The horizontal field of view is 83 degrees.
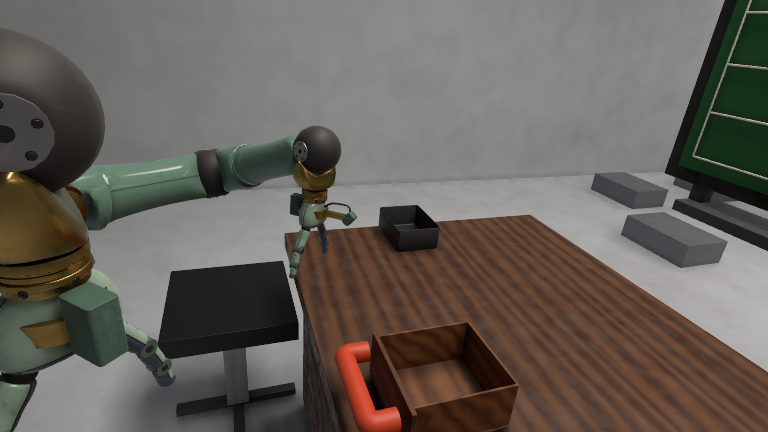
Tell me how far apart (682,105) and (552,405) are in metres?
5.627

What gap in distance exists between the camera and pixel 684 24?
473.3cm

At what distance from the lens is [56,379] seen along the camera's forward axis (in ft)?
5.976

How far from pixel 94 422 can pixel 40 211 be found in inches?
76.12

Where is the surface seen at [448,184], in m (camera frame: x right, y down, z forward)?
(0.658, -0.321, 4.474)

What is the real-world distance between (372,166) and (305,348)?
2775mm

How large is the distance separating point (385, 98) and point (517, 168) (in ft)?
5.717

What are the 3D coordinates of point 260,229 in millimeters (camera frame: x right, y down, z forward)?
(-908, 99, 3224)

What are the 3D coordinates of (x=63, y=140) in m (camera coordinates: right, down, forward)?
(-0.120, -0.028, 0.164)

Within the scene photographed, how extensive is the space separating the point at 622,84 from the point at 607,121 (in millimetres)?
410

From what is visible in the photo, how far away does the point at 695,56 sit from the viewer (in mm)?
4962

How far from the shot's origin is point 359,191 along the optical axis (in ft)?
13.441

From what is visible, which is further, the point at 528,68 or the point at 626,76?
the point at 626,76

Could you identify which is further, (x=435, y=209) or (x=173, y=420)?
(x=435, y=209)

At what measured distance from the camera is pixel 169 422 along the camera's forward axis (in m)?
1.675

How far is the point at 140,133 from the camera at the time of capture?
3.464 m

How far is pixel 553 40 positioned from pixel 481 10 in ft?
2.859

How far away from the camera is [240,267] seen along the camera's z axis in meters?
1.732

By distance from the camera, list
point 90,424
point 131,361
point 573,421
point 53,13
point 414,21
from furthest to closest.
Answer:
1. point 414,21
2. point 53,13
3. point 131,361
4. point 90,424
5. point 573,421

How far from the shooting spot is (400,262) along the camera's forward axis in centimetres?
138.1

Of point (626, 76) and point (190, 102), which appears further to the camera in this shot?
point (626, 76)

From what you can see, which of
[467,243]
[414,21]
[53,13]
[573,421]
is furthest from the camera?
[414,21]

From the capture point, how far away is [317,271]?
1.295 m
